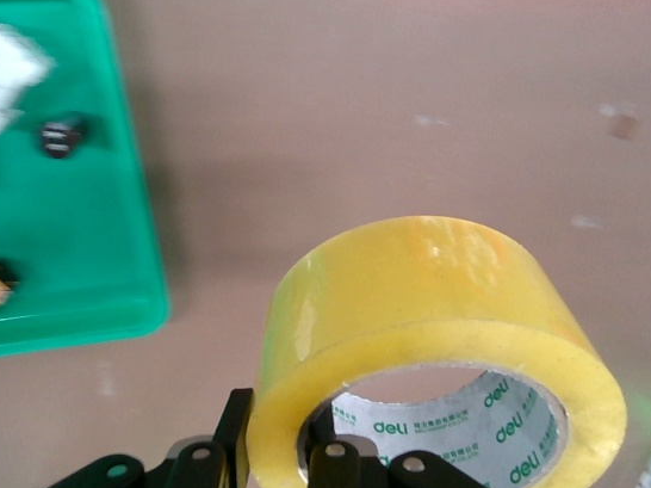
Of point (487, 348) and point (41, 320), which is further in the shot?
point (41, 320)

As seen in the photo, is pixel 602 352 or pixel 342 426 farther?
pixel 602 352

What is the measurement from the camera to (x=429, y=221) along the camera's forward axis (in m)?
0.14

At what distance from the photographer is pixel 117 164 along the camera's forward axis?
0.41 meters

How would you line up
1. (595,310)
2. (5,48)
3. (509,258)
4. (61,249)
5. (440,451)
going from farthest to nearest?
(595,310) > (61,249) > (5,48) > (440,451) > (509,258)

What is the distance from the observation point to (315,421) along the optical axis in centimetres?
13.3

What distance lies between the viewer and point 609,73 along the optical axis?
19.12 inches

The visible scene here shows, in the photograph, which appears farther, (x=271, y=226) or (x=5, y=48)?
(x=271, y=226)

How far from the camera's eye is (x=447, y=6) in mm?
423

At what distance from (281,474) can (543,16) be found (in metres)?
0.47

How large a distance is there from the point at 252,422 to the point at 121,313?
39.9cm

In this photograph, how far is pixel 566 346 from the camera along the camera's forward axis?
0.11 m

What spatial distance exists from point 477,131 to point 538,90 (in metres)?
0.07

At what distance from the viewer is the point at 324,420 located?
0.14 metres

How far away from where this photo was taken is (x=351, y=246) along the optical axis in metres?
0.14

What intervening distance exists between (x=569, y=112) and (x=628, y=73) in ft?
0.23

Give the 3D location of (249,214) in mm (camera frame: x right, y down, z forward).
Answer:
(-78, -30, 470)

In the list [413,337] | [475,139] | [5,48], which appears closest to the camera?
[413,337]

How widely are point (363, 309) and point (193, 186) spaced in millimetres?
362

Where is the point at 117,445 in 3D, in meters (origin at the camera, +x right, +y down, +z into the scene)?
(-0.259, 0.251, 0.564)

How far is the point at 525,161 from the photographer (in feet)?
1.68

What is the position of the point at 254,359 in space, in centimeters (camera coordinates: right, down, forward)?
(-8.5, 13.8, 55.0)

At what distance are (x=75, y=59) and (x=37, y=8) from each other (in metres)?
0.04
